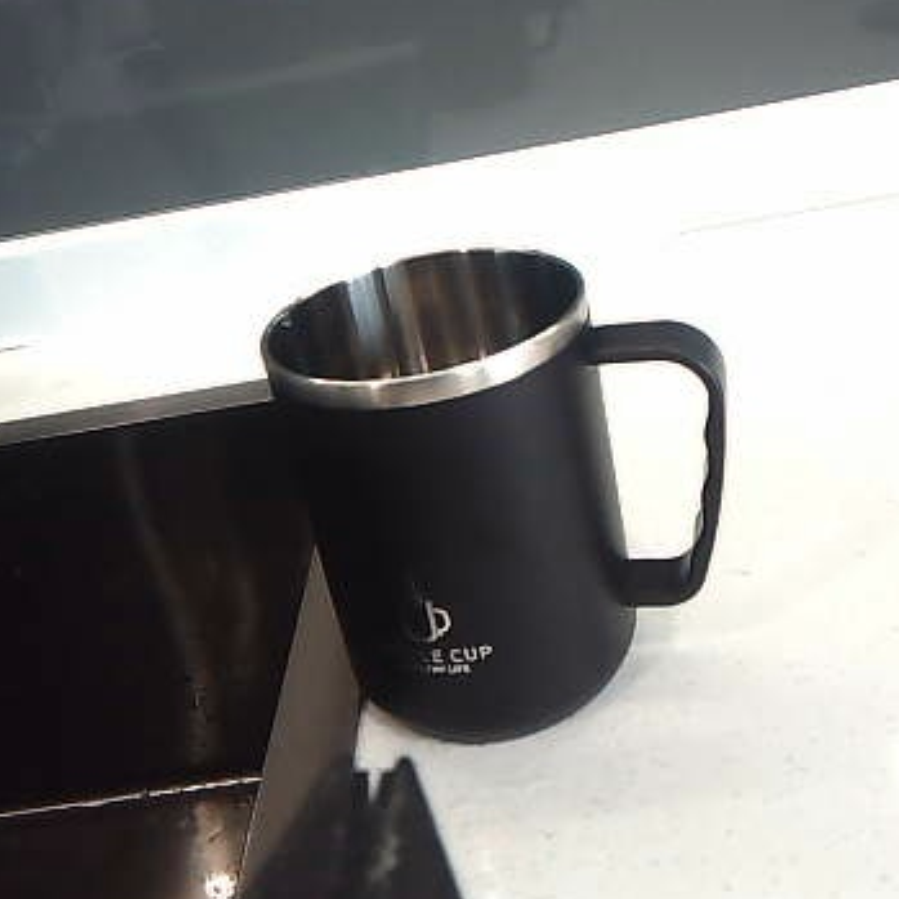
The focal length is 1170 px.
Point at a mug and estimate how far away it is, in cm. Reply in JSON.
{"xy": [436, 379], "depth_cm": 26.8}
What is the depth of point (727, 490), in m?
0.399
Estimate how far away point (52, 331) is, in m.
0.640
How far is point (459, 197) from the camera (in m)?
0.616
